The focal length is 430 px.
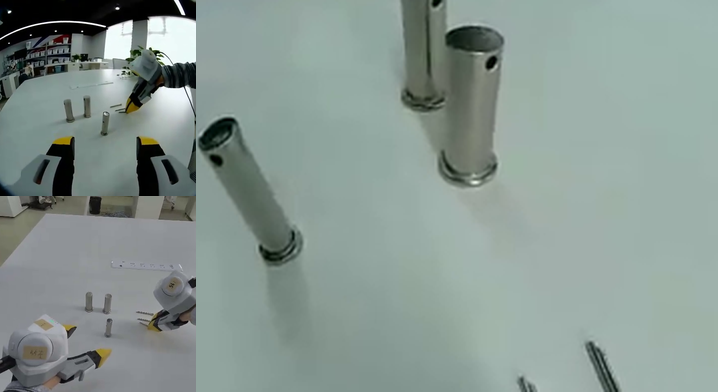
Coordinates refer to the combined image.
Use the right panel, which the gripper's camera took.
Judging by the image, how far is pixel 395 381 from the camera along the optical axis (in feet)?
0.434

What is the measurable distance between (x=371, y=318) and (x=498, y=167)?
3.48 inches

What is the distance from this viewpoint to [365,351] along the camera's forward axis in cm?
13.9

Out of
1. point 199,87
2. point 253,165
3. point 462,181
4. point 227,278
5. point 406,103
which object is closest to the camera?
point 253,165

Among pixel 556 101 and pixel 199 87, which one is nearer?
pixel 556 101

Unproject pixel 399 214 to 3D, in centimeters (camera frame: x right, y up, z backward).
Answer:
(-2.4, -0.7, -17.7)

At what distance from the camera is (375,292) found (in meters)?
0.154

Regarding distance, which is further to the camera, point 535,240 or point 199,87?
point 199,87

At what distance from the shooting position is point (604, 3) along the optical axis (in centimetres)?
32.9

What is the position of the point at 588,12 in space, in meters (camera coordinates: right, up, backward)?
(0.101, 0.153, -0.311)

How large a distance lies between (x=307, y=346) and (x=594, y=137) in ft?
0.544

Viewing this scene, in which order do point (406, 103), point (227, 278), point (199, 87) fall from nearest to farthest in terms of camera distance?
1. point (227, 278)
2. point (406, 103)
3. point (199, 87)

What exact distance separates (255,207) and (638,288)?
148 mm

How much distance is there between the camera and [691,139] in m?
0.218

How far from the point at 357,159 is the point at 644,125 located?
15.3 centimetres

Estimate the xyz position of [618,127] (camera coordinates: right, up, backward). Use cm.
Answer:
(8.6, 4.0, -21.8)

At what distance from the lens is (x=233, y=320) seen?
0.477 feet

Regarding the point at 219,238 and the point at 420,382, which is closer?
the point at 420,382

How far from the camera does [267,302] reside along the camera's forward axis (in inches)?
5.93

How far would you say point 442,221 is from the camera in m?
0.174

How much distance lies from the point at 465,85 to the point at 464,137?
0.085 ft

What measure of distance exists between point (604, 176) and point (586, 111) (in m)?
0.048

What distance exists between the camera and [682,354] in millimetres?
138
